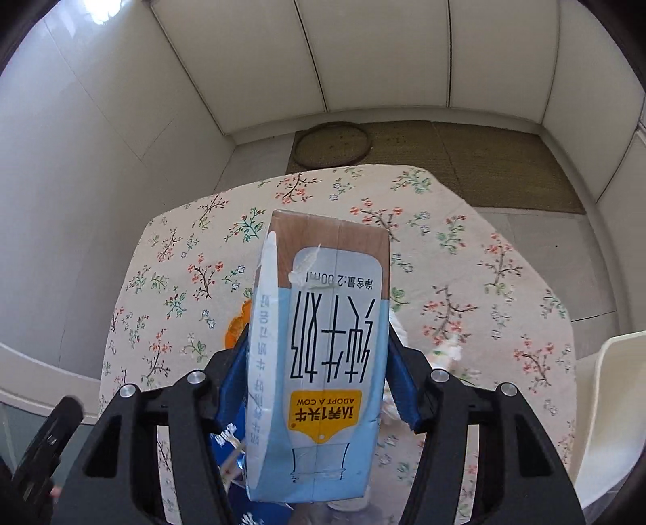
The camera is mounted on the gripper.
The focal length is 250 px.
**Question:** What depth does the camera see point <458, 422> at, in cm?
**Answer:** 5.2 centimetres

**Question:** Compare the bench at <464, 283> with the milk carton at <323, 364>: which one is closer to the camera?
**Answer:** the milk carton

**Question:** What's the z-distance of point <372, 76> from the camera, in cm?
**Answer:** 55.5 centimetres

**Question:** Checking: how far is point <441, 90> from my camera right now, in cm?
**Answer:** 54.8 centimetres

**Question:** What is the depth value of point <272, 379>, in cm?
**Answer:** 8.0 centimetres

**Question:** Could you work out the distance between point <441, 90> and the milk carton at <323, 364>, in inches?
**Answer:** 32.7 inches

